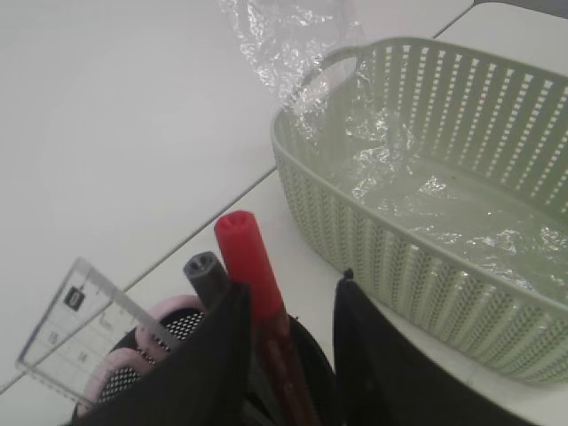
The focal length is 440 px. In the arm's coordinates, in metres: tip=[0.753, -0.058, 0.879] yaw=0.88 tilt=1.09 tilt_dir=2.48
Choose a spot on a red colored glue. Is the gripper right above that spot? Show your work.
Red colored glue: pixel (253, 266)
Where the gripper would land: (294, 327)
Error right in the picture ≈ -0.010 m
Error up in the picture ≈ 0.009 m
Picture right, in the arm's axes = (cos(yaw), sin(yaw)) = (cos(0.88), sin(0.88)) = (0.637, 0.771)
Picture up, in the arm's axes = (-sin(yaw), cos(yaw)) = (-0.771, 0.637)
Move = error right · picture right + error up · picture up = -0.010 · (0.637, 0.771) + 0.009 · (-0.771, 0.637) = (-0.013, -0.002) m
Goal = tip + move = (0.753, -0.058) + (-0.013, -0.002) = (0.740, -0.060) m
Distance to move = √((-0.013)² + (-0.002)²) = 0.013 m
Lined up (within 0.02 m)? 0.013 < 0.02, so yes
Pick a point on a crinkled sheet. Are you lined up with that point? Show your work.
Crinkled sheet: pixel (293, 45)
Where the gripper would land: (294, 327)
Error right in the picture ≈ 0.000 m
Error up in the picture ≈ 0.178 m
Picture right, in the arm's axes = (cos(yaw), sin(yaw)) = (cos(0.88), sin(0.88)) = (0.637, 0.771)
Picture up, in the arm's axes = (-sin(yaw), cos(yaw)) = (-0.771, 0.637)
Move = error right · picture right + error up · picture up = 0.000 · (0.637, 0.771) + 0.178 · (-0.771, 0.637) = (-0.137, 0.113) m
Goal = tip + move = (0.753, -0.058) + (-0.137, 0.113) = (0.616, 0.055) m
Distance to move = √((-0.137)² + 0.113²) = 0.178 m
Lined up (within 0.02 m)? 0.178 ≥ 0.02, so no
